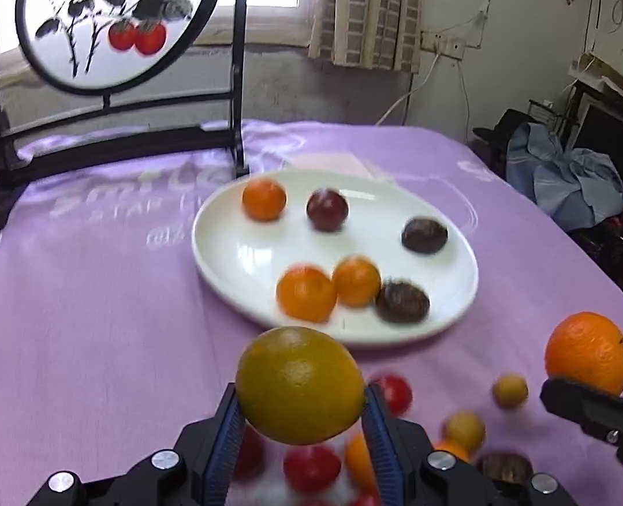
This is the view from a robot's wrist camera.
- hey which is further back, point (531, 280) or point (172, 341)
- point (531, 280)
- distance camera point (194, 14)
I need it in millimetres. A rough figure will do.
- 312 millimetres
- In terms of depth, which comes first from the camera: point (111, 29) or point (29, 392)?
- point (29, 392)
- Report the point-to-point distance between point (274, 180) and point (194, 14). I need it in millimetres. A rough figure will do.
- 219 millimetres
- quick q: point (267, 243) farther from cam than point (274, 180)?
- no
